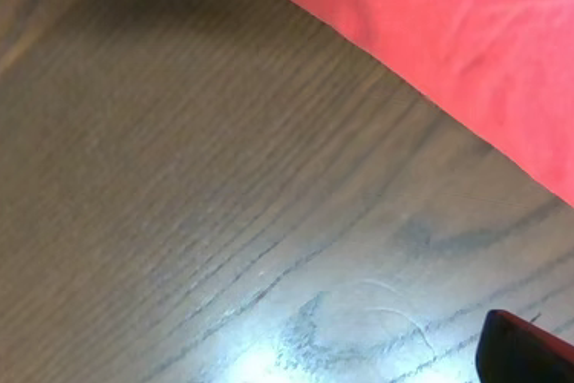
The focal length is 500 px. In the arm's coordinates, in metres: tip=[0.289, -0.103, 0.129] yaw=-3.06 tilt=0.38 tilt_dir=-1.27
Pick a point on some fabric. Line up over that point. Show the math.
Fabric: at (534, 5)
Going straight down, the gripper lands at: (256, 230)
Gap right in the picture ≈ 0.119 m
Gap up in the picture ≈ 0.100 m
Picture right, in the arm's axes = (cos(yaw), sin(yaw)) = (cos(-3.06), sin(-3.06)) = (-0.997, -0.082)
Picture up, in the arm's axes = (-sin(yaw), cos(yaw)) = (0.082, -0.997)
Move = gap right × picture right + gap up × picture up = 0.119 × (-0.997, -0.082) + 0.100 × (0.082, -0.997) = (-0.110, -0.109) m
New position = tip + move = (0.289, -0.103) + (-0.110, -0.109) = (0.179, -0.212) m
Distance to move = √((-0.110)² + (-0.109)²) = 0.155 m
Lined up before moving (within 0.02 m)? 0.155 ≥ 0.02, so no
